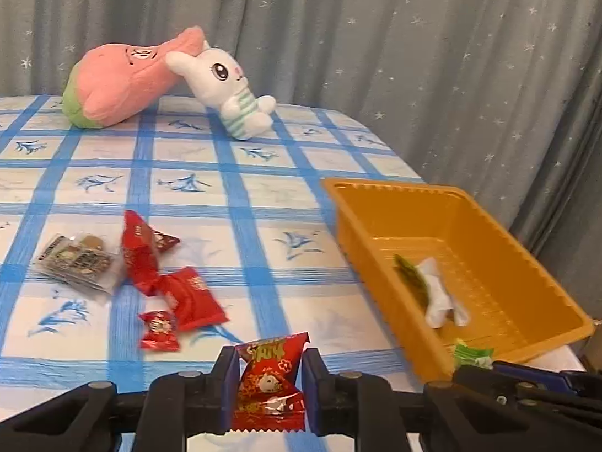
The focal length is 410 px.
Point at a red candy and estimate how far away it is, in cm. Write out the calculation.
Position in the image: (159, 336)
Edges: (158, 310), (159, 350)
Apparent size = √((159 - 158)² + (350 - 310)²) = 40 px
True size ≈ 3.1 cm
Distance from the camera = focal length × true size / apparent size = 410 × 3.1 / 40 = 31.8 cm
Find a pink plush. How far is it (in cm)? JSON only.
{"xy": [116, 80], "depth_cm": 53.7}
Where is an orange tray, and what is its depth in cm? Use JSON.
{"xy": [523, 314], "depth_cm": 39.1}
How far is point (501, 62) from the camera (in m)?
0.953
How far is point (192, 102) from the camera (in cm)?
77.9
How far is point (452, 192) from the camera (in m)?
0.501
